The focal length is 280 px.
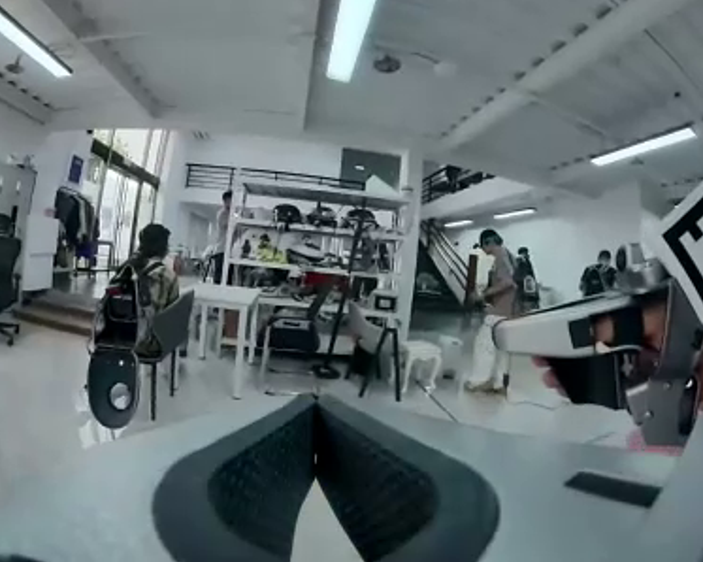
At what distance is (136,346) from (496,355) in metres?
2.920

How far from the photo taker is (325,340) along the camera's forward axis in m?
3.117

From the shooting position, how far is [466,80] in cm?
225.4

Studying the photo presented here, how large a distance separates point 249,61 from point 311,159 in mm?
3537

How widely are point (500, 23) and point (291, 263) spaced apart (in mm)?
2768

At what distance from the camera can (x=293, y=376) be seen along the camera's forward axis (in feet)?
8.429

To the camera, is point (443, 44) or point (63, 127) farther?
point (63, 127)

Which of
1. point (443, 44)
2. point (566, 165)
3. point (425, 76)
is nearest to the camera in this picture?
point (443, 44)

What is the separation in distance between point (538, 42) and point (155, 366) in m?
3.521

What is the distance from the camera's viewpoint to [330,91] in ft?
8.630

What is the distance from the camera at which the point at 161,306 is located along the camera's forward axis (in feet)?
4.740

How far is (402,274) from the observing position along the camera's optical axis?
11.196 feet

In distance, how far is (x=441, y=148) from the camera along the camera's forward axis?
353.2 centimetres

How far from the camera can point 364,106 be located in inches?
115.12

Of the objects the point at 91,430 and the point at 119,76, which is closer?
the point at 91,430

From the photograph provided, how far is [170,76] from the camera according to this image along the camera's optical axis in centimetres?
217.1

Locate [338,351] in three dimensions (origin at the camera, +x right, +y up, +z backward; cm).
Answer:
(-13.3, -76.4, -304.2)

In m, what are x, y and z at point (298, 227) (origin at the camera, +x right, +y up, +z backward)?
(-0.533, 0.548, -2.817)

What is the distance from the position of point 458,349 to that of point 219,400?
92.45 inches

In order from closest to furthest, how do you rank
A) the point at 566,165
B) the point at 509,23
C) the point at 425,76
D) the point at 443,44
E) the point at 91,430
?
the point at 91,430 < the point at 509,23 < the point at 443,44 < the point at 425,76 < the point at 566,165

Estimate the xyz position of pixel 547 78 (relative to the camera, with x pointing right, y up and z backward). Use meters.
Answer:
(1.673, 1.595, -1.801)

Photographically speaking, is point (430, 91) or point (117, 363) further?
point (430, 91)

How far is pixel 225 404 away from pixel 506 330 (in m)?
2.122
